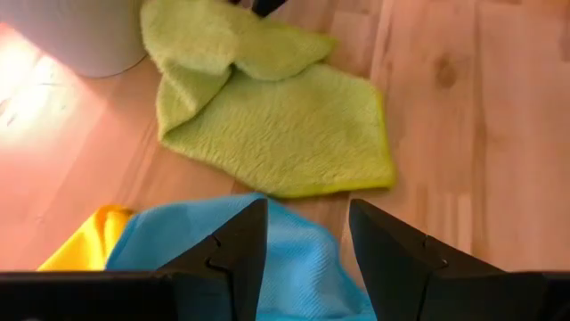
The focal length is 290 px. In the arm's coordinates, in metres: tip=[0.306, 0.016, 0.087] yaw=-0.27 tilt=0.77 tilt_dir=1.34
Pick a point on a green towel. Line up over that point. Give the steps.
Green towel: pixel (268, 115)
Spot straight below the gripper: (308, 246)
Offset right in the picture: about -0.030 m
Offset up in the picture: about 0.107 m
Picture right, in the arm's axes = (cos(yaw), sin(yaw)) = (cos(-0.27), sin(-0.27)) = (0.964, -0.267)
Picture up, in the arm's axes = (-sin(yaw), cos(yaw)) = (0.267, 0.964)
Move = offset right * picture right + offset up * picture up = -0.030 * (0.964, -0.267) + 0.107 * (0.267, 0.964) = (0.000, 0.111) m
Target = tip + move = (0.306, 0.016) + (0.000, 0.111) = (0.306, 0.127) m
Distance to move = sqrt(0.000^2 + 0.111^2) = 0.111 m
Lined up to begin with (within 0.02 m)? 0.111 >= 0.02, so no
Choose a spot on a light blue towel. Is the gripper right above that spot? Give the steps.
Light blue towel: pixel (309, 290)
Spot straight below the gripper: (308, 246)
Offset right in the picture: about 0.000 m
Offset up in the picture: about -0.026 m
Picture right, in the arm's axes = (cos(yaw), sin(yaw)) = (cos(-0.27), sin(-0.27)) = (0.964, -0.267)
Picture up, in the arm's axes = (-sin(yaw), cos(yaw)) = (0.267, 0.964)
Move = offset right * picture right + offset up * picture up = 0.000 * (0.964, -0.267) + (-0.026) * (0.267, 0.964) = (-0.007, -0.025) m
Target = tip + move = (0.306, 0.016) + (-0.007, -0.025) = (0.299, -0.009) m
Distance to move = sqrt((-0.007)^2 + (-0.025)^2) = 0.026 m
Lined up (within 0.02 m)? 0.026 >= 0.02, so no
